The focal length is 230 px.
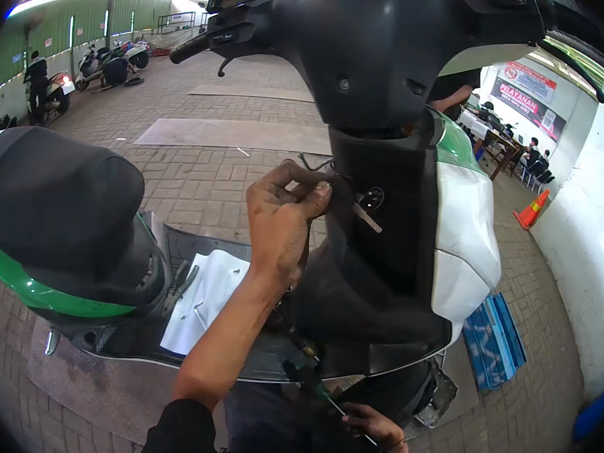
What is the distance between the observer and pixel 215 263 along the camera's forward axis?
601mm

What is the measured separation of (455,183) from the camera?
13.6 centimetres

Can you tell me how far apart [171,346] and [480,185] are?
0.63 metres

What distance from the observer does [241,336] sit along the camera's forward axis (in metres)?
0.24

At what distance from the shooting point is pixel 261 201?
0.22m

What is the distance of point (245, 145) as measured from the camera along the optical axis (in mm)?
1923

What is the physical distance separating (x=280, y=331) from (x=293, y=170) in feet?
1.55

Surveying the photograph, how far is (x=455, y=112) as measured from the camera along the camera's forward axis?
121.3 cm

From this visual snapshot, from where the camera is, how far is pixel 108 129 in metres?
1.74

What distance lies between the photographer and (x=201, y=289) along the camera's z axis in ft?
1.84

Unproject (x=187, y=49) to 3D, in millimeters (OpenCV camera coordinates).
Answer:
(-198, -306, 278)

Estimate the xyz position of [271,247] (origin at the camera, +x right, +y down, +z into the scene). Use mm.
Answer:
(-28, 19, 209)

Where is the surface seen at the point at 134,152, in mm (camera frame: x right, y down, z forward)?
(-1475, -649, 1578)

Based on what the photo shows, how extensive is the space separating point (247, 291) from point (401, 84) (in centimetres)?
25.7

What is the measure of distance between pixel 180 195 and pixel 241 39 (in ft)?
4.40

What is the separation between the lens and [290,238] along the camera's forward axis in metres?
0.20
